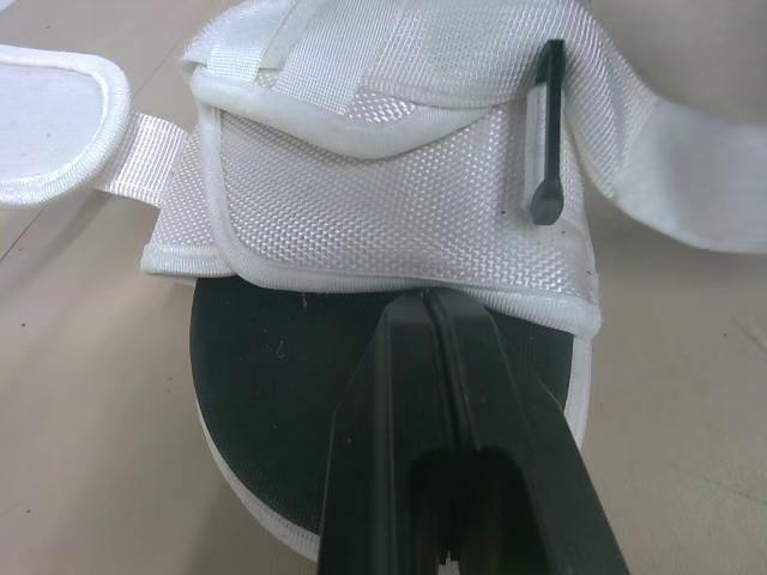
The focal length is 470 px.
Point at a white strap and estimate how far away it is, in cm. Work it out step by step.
Location: (139, 170)
Edges: (126, 195), (156, 117)
Apparent size = sqrt((156 - 126)^2 + (195 - 117)^2) = 84 px
Physical size: about 2.4 cm
Depth = focal length * physical size / apparent size = 470 * 2.4 / 84 = 13.4 cm
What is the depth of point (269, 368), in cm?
10.1
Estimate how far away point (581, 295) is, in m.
0.089
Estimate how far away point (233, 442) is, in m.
0.096
